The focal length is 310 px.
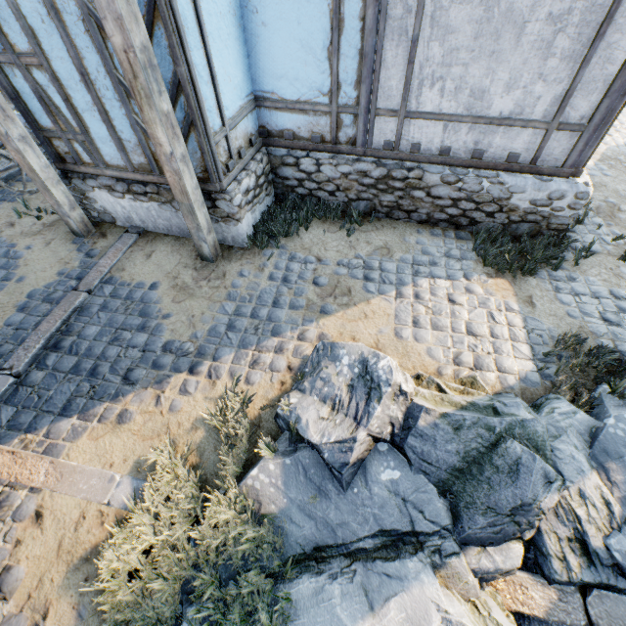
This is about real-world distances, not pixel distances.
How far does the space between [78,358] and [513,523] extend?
5110 millimetres

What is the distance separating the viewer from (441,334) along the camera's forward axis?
13.7ft

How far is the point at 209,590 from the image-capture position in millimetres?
2439

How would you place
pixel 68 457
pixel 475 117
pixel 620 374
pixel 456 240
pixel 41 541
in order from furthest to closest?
pixel 456 240 > pixel 475 117 > pixel 620 374 > pixel 68 457 > pixel 41 541

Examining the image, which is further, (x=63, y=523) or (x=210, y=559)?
(x=63, y=523)

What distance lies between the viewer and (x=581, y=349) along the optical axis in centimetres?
395

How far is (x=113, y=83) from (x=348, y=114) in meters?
3.15

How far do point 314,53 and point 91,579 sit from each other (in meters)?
6.43

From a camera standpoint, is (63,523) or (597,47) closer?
(63,523)

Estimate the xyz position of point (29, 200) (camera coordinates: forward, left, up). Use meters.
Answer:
(6.55, 5.92, 2.36)

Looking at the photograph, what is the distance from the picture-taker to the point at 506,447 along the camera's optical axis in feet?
9.15

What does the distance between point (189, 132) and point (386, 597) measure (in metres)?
5.30

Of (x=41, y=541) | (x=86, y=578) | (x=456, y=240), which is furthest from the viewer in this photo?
(x=456, y=240)

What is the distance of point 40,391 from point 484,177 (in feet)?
22.1

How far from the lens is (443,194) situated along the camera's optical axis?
510cm

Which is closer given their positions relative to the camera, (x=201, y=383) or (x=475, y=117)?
(x=201, y=383)

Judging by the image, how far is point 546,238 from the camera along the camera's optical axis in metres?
5.02

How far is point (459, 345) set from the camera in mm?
4043

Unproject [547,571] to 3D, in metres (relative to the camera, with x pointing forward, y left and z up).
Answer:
(2.59, -1.94, -2.14)

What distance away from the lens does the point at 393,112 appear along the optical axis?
15.0ft

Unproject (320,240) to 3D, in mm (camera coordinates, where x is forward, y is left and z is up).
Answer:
(5441, -128, 1267)

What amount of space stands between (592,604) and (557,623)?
0.32 metres

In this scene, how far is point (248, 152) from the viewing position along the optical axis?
16.8 ft
